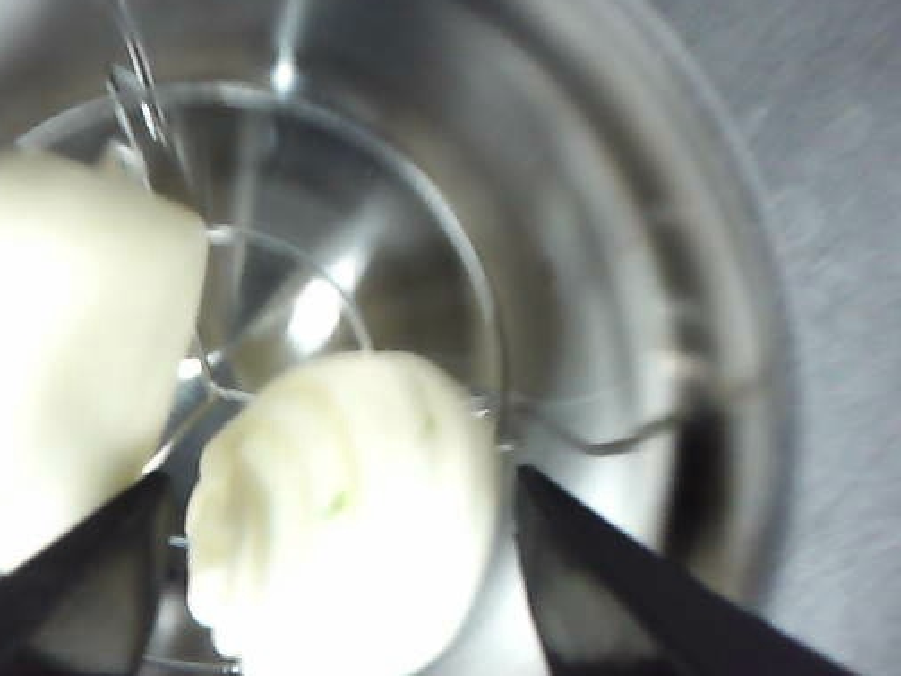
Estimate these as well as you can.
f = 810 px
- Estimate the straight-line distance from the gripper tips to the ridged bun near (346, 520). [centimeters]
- roughly 0.7 cm
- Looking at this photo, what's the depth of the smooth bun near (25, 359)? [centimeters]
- Roughly 10.8 cm.
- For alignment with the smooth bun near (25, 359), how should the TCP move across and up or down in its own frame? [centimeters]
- Move 4.3 cm to the left and 2.6 cm up.
